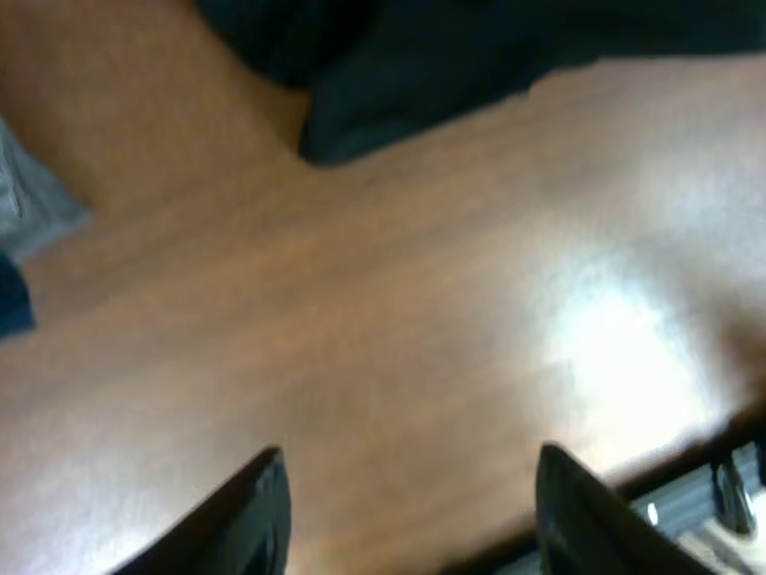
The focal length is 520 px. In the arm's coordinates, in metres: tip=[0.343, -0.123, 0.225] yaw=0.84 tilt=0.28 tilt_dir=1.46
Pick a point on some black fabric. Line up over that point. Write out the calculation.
Black fabric: at (402, 63)
Where the gripper would land: (325, 232)
Offset right in the image ~ 0.046 m
Offset up in the image ~ 0.097 m
Image right, in the arm's axes = (cos(yaw), sin(yaw)) = (cos(0.84), sin(0.84)) = (0.667, 0.745)
Image up, in the arm's axes = (-sin(yaw), cos(yaw)) = (-0.745, 0.667)
Move = offset right * image right + offset up * image up = 0.046 * (0.667, 0.745) + 0.097 * (-0.745, 0.667) = (-0.042, 0.099) m
New position = tip + move = (0.343, -0.123) + (-0.042, 0.099) = (0.301, -0.024) m
Distance to move = sqrt((-0.042)**2 + 0.099**2) = 0.108 m
Lined up before the move (within 0.02 m)? 0.108 >= 0.02, so no
